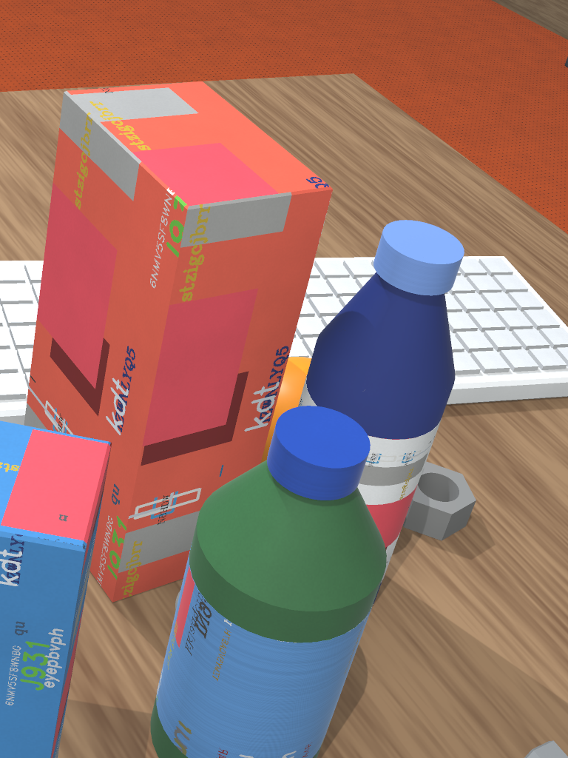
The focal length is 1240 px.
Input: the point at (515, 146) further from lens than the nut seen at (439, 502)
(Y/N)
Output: Y
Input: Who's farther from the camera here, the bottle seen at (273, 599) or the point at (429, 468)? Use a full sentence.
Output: For the bottle seen at (273, 599) versus the point at (429, 468), the deeper object is the point at (429, 468).
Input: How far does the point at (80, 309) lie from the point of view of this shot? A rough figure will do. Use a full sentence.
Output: The image puts the point at (80, 309) at a depth of 473mm.
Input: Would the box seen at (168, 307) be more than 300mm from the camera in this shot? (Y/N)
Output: Y
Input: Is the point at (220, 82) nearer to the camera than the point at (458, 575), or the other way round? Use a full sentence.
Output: Looking at the point at (458, 575) and the point at (220, 82), what sits nearer the lens is the point at (458, 575).
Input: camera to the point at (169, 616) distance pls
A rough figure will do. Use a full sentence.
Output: Relative to the camera, the point at (169, 616) sits at a depth of 503mm.
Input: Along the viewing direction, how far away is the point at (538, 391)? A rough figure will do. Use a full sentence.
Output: The distance from the camera to the point at (538, 391) is 685mm.
